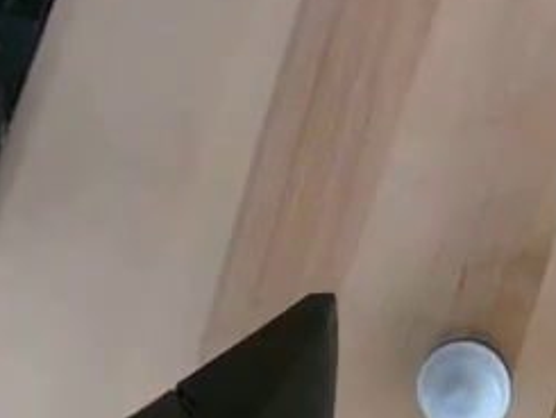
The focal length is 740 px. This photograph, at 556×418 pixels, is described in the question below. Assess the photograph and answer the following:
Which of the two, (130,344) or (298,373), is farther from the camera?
(130,344)

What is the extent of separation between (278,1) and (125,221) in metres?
0.067

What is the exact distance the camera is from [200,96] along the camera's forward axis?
0.192 m

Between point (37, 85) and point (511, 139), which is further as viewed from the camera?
point (37, 85)

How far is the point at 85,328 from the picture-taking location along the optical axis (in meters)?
0.193

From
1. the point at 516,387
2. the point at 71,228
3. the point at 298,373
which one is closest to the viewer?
the point at 298,373

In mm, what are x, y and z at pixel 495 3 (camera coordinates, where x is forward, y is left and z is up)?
(173, -53, 50)

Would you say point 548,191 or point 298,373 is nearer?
point 298,373

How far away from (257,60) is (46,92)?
0.056m

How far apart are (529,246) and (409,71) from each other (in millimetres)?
51

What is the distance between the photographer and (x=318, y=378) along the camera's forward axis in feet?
0.300

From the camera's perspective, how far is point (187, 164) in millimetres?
191

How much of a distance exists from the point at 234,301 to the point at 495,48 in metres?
0.087

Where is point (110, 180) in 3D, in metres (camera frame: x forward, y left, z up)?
(0.196, 0.040, 0.007)

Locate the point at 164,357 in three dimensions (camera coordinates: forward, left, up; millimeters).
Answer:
(186, 26, -36)

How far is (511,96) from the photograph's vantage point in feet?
0.555

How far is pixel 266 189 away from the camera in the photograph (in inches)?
7.24

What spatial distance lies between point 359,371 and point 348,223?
0.035 meters

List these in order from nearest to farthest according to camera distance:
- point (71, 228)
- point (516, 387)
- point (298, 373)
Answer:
1. point (298, 373)
2. point (516, 387)
3. point (71, 228)

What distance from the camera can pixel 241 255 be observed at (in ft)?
0.602

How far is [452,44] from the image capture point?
0.175 m

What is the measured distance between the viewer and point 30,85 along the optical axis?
20.6 cm

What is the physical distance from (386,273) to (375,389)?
0.088ft
